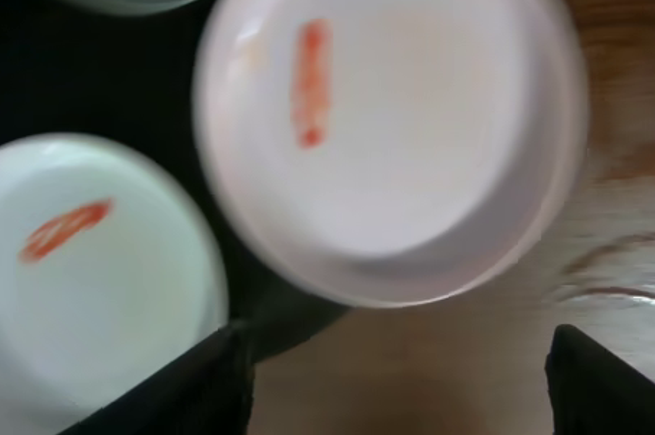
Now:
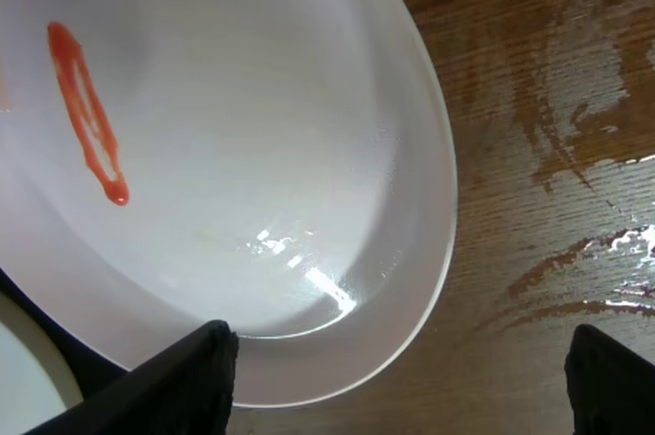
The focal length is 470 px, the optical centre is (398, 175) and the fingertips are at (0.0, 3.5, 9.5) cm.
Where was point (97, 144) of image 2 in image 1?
[306, 105]
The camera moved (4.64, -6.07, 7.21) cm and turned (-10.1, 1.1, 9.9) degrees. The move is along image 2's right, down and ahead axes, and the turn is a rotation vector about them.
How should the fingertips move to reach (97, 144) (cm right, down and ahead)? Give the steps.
Match in image 1: (306, 105)
Lens distortion: small
Without the rotation = (306, 105) rotated by (10.1, -1.1, -9.9) degrees = (274, 36)
Shift in x = 274 - 97 = 177 px
Pixels from centre = 274 - 398 = -124 px
Depth = (focal length * move right - pixels from centre * move ahead) / shift = (470 * 4.64 - (-124) * 7.21) / 177 = (2180.8 - (-894.04)) / 177 = 3074.84 / 177 = 17.4 cm
Right of the camera = (x - centre x) * depth / focal length = (97 - 398) * 17.4 / 470 = -11.1 cm
Down from the camera = (y - centre y) * depth / focal length = (144 - 175) * 17.4 / 470 = -1.1 cm
Offset = (right, down, depth) - fingertips = (-11.1, -1.1, 17.4) - (0.0, 3.5, 9.5) = (-11.1, -4.6, 7.9) cm
Between the fingers? no
